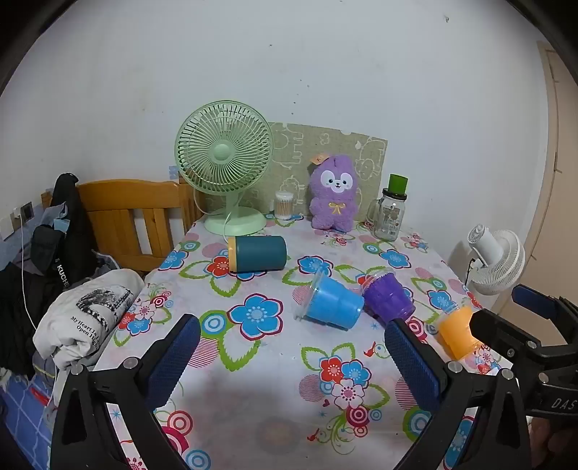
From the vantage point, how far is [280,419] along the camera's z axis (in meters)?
0.191

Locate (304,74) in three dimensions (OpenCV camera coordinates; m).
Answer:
(0.038, -0.510, 0.488)

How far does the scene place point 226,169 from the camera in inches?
16.96

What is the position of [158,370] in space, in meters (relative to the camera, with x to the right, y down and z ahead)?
(-0.050, 0.044, 0.064)

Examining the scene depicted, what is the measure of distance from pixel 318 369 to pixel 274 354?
6.1cm

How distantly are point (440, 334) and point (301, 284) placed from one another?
0.273m

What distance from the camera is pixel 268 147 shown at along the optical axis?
44.3cm

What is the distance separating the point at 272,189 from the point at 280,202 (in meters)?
0.060

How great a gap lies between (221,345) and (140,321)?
0.474ft

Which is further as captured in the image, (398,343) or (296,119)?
(296,119)

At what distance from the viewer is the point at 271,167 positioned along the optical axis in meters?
0.636

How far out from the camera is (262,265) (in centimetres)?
41.5

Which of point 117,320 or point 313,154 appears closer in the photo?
point 117,320

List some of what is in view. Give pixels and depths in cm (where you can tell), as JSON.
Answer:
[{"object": "yellow band", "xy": [232, 254]}, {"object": "blue cup", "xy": [333, 303], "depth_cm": 29.1}, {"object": "purple plush toy", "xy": [333, 193], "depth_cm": 58.1}, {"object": "cotton swab jar", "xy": [284, 205], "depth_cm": 64.7}, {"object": "green fan", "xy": [226, 166], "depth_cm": 42.7}, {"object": "orange cup", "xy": [457, 331], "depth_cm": 24.9}]

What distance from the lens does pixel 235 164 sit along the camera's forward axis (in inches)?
16.90

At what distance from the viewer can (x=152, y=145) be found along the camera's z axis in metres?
0.557

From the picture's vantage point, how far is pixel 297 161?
628 mm

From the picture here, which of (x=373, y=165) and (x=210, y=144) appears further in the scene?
(x=373, y=165)
